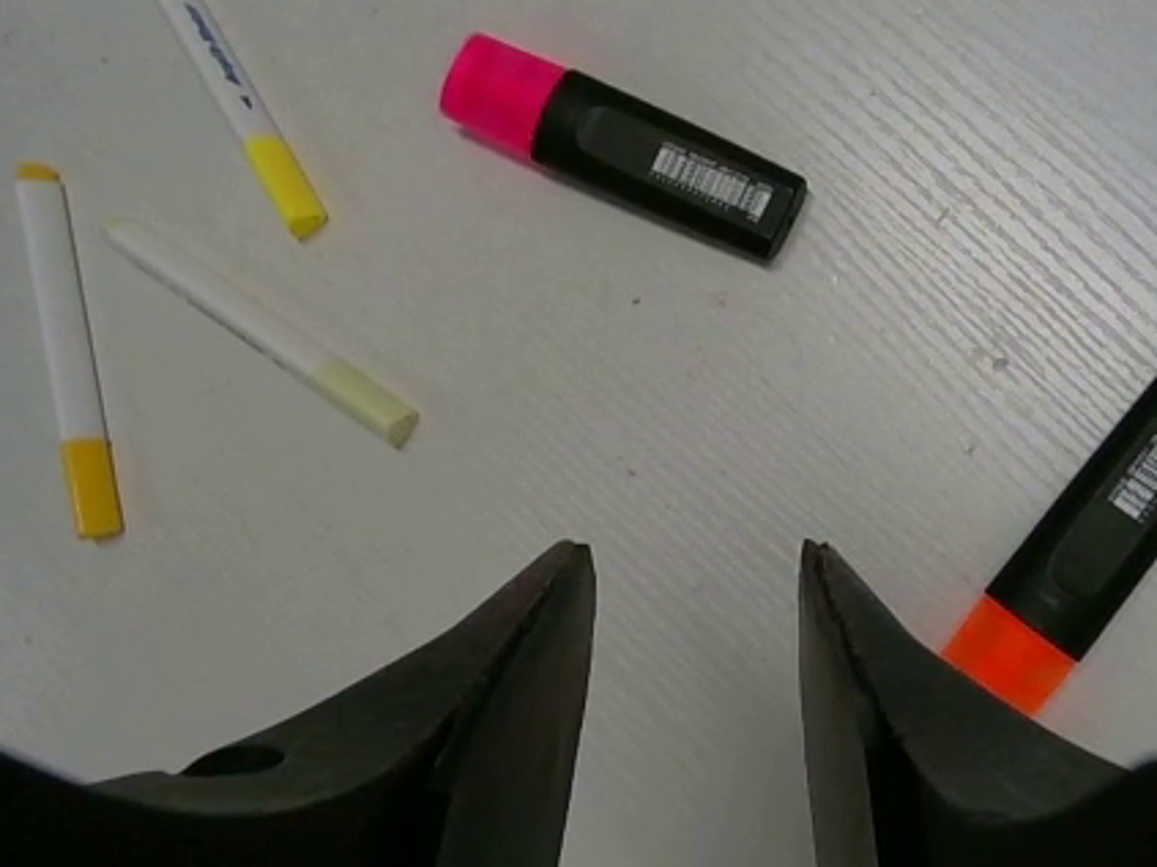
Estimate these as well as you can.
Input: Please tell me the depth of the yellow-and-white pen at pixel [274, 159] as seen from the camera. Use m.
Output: The distance from the camera to the yellow-and-white pen at pixel [274, 159] is 0.32 m.
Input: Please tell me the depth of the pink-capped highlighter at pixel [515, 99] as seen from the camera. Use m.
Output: The distance from the camera to the pink-capped highlighter at pixel [515, 99] is 0.29 m.
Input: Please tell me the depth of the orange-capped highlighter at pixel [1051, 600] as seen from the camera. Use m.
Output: The distance from the camera to the orange-capped highlighter at pixel [1051, 600] is 0.25 m.
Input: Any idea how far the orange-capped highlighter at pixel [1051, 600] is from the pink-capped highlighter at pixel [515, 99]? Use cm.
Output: Taking depth into account, the orange-capped highlighter at pixel [1051, 600] and the pink-capped highlighter at pixel [515, 99] are 19 cm apart.
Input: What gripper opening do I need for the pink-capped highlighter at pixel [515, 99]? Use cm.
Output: Measured across, the pink-capped highlighter at pixel [515, 99] comes to 3 cm.
